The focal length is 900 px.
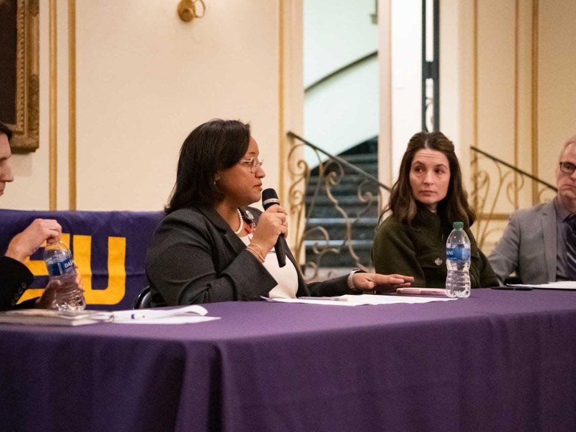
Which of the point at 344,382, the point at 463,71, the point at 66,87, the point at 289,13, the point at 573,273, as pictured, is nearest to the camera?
the point at 344,382

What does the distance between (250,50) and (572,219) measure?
2679 millimetres

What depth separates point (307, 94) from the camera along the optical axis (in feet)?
36.2

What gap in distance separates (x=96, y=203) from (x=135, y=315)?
10.6ft

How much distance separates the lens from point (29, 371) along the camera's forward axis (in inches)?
66.4

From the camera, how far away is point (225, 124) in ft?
9.15

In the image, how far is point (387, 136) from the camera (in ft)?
23.1

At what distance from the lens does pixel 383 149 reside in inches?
277

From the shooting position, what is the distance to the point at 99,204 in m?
5.02

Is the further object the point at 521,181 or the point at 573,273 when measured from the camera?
the point at 521,181

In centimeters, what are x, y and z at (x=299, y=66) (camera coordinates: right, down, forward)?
(8, -103, 625)

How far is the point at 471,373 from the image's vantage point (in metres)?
1.96

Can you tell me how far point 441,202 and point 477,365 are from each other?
1.52 m

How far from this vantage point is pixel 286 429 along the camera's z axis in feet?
5.15

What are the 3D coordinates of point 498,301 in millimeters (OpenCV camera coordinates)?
(565, 229, 2440)

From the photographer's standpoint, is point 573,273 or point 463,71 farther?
point 463,71

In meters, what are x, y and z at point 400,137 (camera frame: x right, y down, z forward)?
(0.88, -0.62, 7.09)

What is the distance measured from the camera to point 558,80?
7.76 metres

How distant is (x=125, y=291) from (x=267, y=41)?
7.51ft

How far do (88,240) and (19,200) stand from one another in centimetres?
50

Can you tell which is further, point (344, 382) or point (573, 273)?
point (573, 273)

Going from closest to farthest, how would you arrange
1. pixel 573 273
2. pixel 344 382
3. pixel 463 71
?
pixel 344 382 → pixel 573 273 → pixel 463 71
